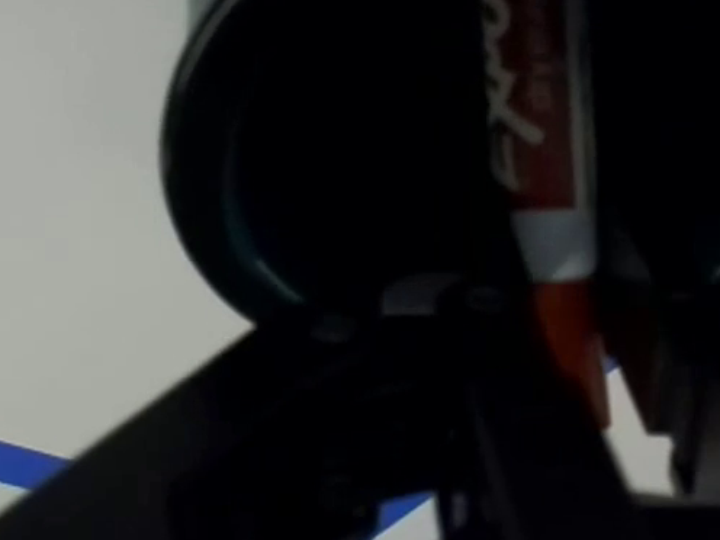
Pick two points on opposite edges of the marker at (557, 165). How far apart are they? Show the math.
Real size: about 1.5 cm
Opposite edges: (493, 171), (594, 163)
Apparent size = sqrt((594 - 493)^2 + (171 - 163)^2) = 101 px
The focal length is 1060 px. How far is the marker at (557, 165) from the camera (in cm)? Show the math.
Distance = focal length * real size / apparent size = 1060 * 1.5 / 101 = 15.7 cm
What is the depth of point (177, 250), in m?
0.291
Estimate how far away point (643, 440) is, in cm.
13.6
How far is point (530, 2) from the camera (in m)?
0.157
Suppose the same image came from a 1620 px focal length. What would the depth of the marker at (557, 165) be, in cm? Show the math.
Distance = focal length * real size / apparent size = 1620 * 1.5 / 101 = 24.1 cm
